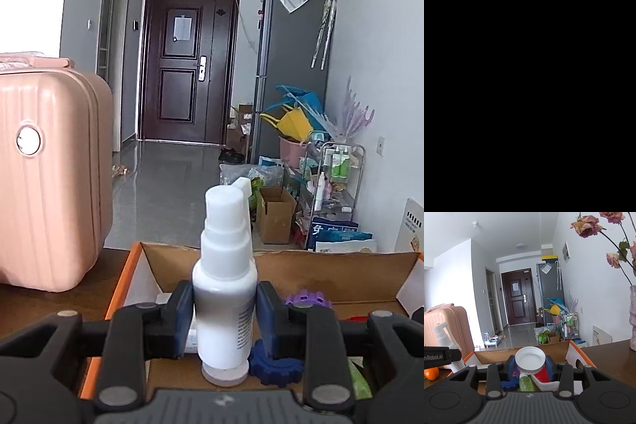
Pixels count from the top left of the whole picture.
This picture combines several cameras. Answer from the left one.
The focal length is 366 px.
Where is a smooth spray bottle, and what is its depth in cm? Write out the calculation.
Position in the image: (225, 305)
Edge pixels: (193, 286), (257, 281)
Size in pixels = sqrt((257 - 193)**2 + (286 - 281)**2) = 64 px
True size ~ 2.5 cm
Depth = focal length * true size / size in pixels = 366 * 2.5 / 64 = 14.3 cm
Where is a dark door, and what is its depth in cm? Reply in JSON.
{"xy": [187, 63], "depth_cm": 427.4}
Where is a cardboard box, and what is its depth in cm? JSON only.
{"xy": [276, 260], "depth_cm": 37.3}
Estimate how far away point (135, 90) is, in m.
4.249
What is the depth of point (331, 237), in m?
1.714
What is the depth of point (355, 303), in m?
0.397
